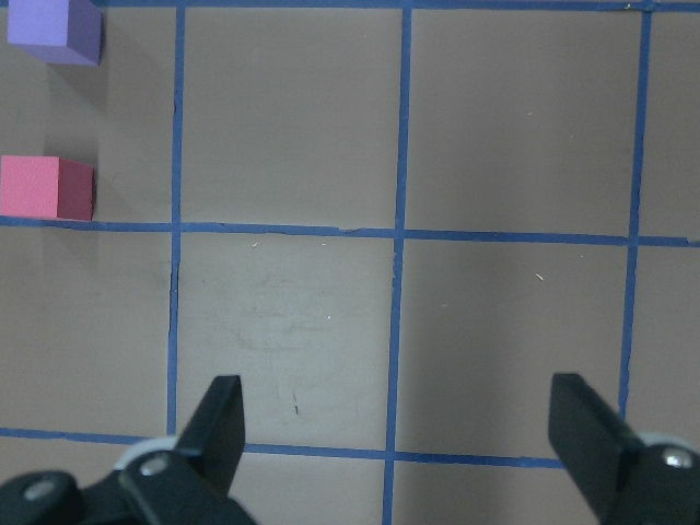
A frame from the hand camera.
1. Could you estimate how far the surface at (237, 185) is from the camera? In centimeters, please. Roughly is fine.
54 cm
2. What is the true 3D distance from the surface at (89, 202) to the surface at (410, 113)? In centimeters, please. Roughly is fine.
35 cm
3. Say the depth of the surface at (22, 342). In centimeters, please. Roughly is fine.
56 cm
4. How far is the surface at (237, 185) located from the surface at (564, 117)? In centimeters, please. Roughly is fine.
35 cm
5. Estimate the camera's range to the surface at (27, 420). In centimeters, please. Roughly is fine.
57 cm
6. How far off is the surface at (576, 174) from the surface at (22, 342)? In centimeters, please. Roughly is fine.
62 cm
7. How far is the surface at (410, 113) from me, looking through this camera? In centimeters, please. Roughly is fine.
53 cm
8. distance from camera to the surface at (564, 117)? In centimeters, please. Roughly is fine.
52 cm
